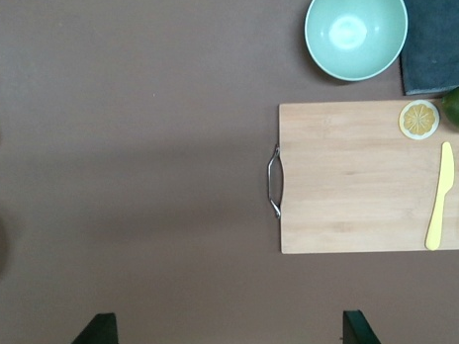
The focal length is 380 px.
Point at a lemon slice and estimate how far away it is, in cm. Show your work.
Pixel: (419, 115)
Edges: (399, 120), (438, 120)
Apparent size = 438 − 399 = 39 px
Physical size ≈ 5.8 cm
Depth = focal length × physical size ÷ apparent size = 380 × 5.8 ÷ 39 = 56.5 cm
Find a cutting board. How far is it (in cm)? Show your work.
Pixel: (360, 182)
Edges: (388, 101), (390, 250)
Apparent size = √((390 − 388)² + (250 − 101)²) = 149 px
Physical size ≈ 23.5 cm
Depth = focal length × physical size ÷ apparent size = 380 × 23.5 ÷ 149 = 59.9 cm
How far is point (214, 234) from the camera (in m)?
0.616
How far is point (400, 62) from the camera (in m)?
0.554
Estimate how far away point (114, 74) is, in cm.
55.9
